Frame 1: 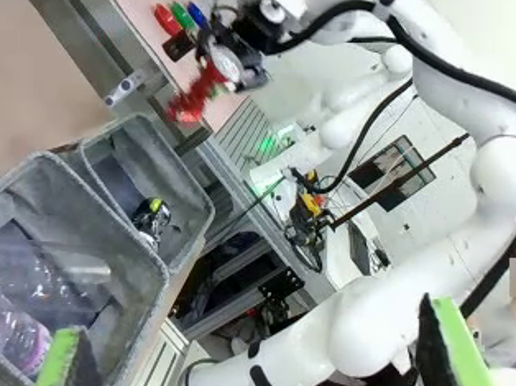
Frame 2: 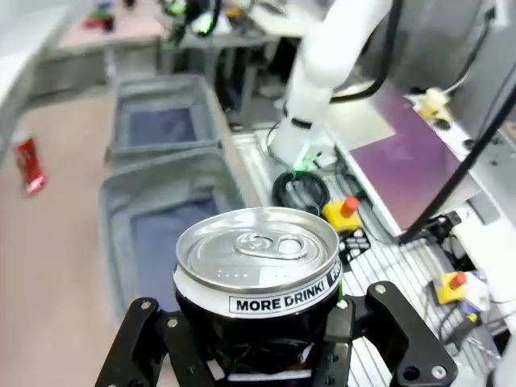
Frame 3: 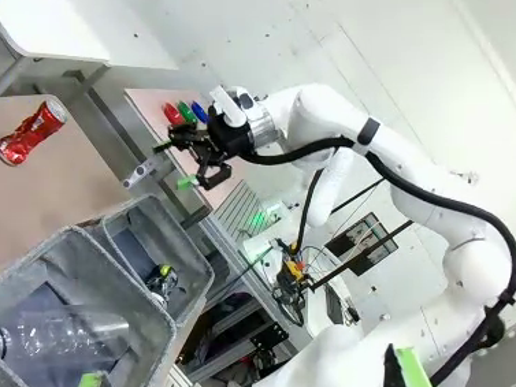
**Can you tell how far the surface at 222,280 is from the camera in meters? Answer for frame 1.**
2.56

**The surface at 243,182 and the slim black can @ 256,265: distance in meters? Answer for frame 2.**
0.52

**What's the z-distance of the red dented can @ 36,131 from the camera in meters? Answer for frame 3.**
0.75

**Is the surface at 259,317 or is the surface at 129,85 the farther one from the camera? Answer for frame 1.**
surface at 259,317

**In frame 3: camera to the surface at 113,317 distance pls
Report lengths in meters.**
0.69

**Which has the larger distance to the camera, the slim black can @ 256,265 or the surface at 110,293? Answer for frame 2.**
surface at 110,293

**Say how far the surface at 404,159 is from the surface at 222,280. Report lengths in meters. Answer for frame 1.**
0.97

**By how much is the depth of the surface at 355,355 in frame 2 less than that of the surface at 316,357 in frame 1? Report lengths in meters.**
0.39

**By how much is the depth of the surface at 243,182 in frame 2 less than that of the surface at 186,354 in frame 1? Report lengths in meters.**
0.48

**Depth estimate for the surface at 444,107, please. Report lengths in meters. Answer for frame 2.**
0.98

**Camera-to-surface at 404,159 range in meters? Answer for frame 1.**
2.62

